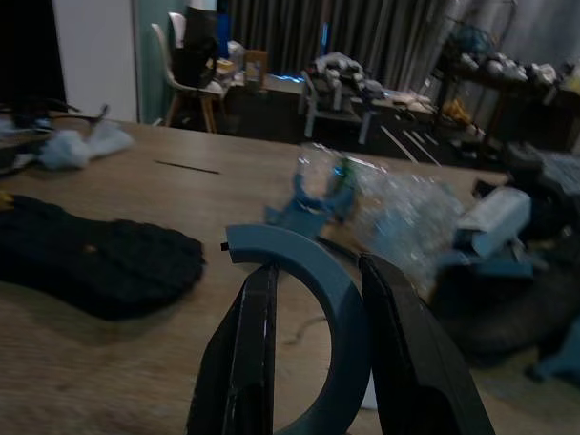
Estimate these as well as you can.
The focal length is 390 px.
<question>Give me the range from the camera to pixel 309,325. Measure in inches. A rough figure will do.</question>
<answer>approximately 11 inches</answer>
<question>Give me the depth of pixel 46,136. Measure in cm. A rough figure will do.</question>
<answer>approximately 48 centimetres</answer>
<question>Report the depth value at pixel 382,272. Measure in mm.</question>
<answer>approximately 93 millimetres</answer>
